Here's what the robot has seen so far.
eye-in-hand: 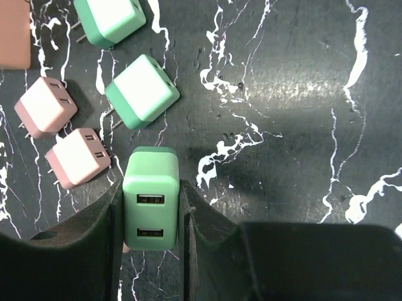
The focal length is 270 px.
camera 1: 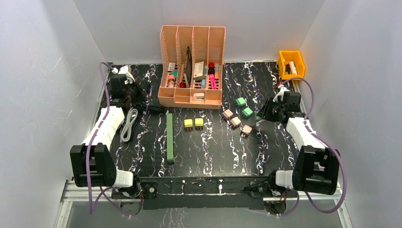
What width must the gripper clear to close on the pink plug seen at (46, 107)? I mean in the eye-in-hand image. Close to 5.1 centimeters.
